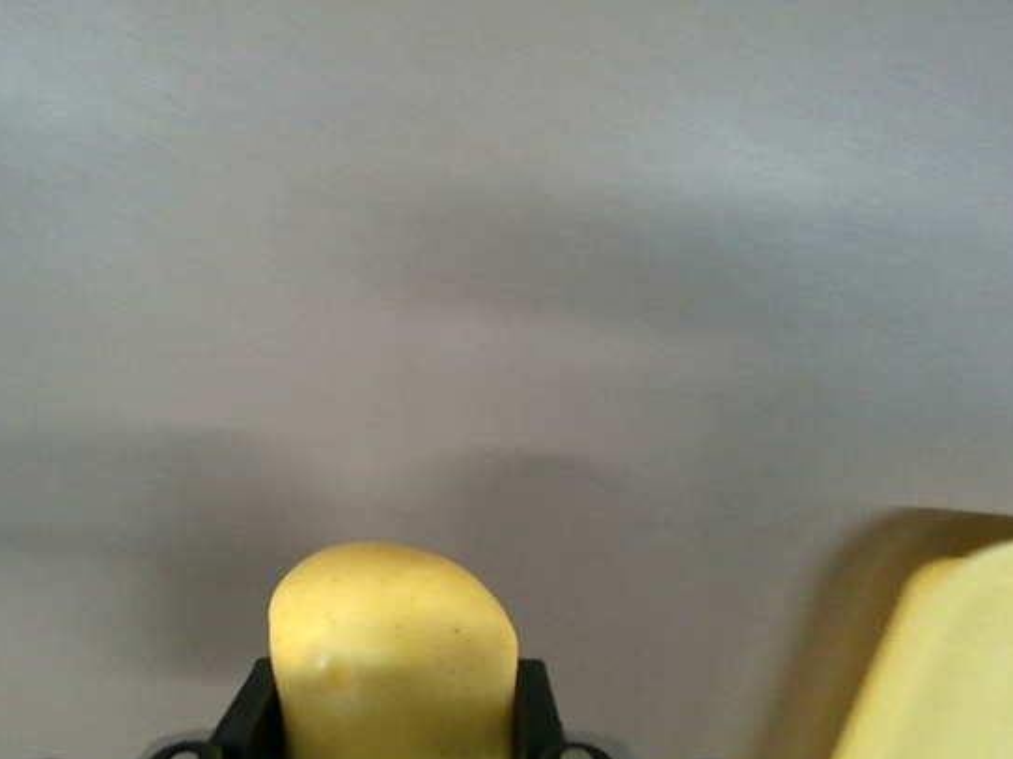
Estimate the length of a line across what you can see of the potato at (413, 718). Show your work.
Real span ≈ 4.1 cm
Edges: (284, 718), (512, 718)
Span in pixels = 512 - 284 = 228 px
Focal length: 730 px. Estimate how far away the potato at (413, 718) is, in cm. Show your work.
Distance = focal length * real span / span in pixels = 730 * 4.1 / 228 = 13.1 cm
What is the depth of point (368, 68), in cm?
18.8
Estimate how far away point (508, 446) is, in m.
0.23
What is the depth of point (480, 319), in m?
0.21
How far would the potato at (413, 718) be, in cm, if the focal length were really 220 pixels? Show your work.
Distance = focal length * real span / span in pixels = 220 * 4.1 / 228 = 4.0 cm
